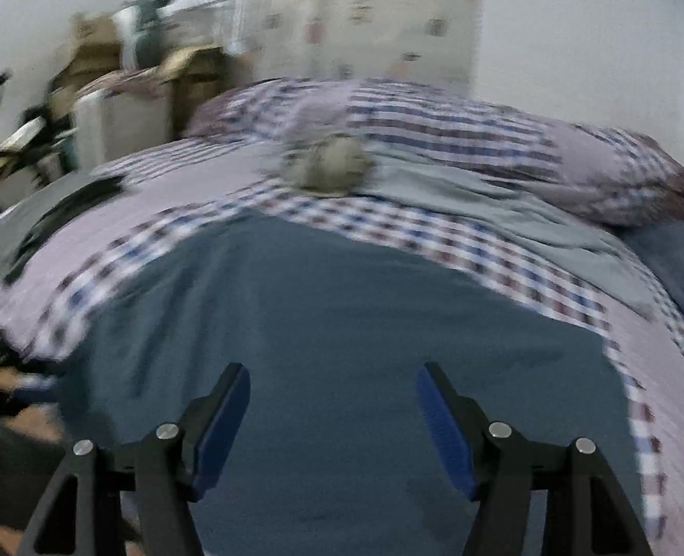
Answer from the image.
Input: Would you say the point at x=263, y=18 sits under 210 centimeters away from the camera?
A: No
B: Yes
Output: B: Yes
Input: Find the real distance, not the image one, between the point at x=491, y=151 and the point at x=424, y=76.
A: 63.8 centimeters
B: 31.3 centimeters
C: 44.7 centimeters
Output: A: 63.8 centimeters
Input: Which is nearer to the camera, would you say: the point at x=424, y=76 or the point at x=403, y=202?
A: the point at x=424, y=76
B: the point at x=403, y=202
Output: B: the point at x=403, y=202
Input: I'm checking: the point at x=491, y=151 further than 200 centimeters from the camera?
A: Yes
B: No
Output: B: No
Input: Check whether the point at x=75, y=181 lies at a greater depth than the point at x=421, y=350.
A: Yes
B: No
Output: A: Yes
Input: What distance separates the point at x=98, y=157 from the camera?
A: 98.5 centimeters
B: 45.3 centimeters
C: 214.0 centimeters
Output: A: 98.5 centimeters
